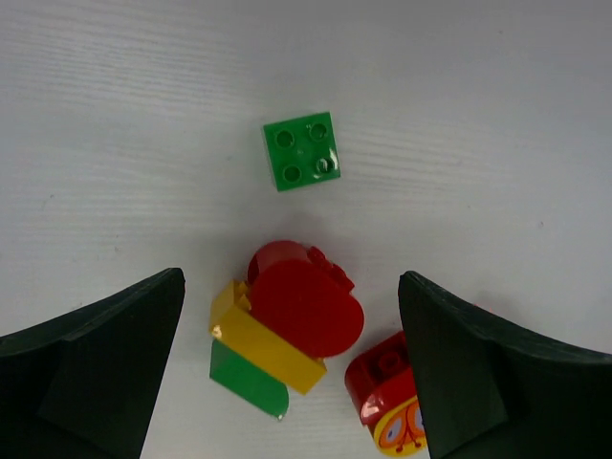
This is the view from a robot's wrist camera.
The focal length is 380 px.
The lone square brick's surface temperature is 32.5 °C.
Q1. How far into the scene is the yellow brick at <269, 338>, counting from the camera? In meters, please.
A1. The yellow brick at <269, 338> sits 0.179 metres from the camera.

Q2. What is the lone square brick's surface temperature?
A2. 32.5 °C

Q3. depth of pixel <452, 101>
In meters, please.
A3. The range from the camera to pixel <452, 101> is 0.195 metres.

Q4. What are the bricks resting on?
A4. A pale, wood-grained tabletop.

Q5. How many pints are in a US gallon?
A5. There are 8 US pints in a US gallon.

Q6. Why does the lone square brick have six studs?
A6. It has four studs.

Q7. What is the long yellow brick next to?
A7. It is next to a rounded red brick and a green brick.

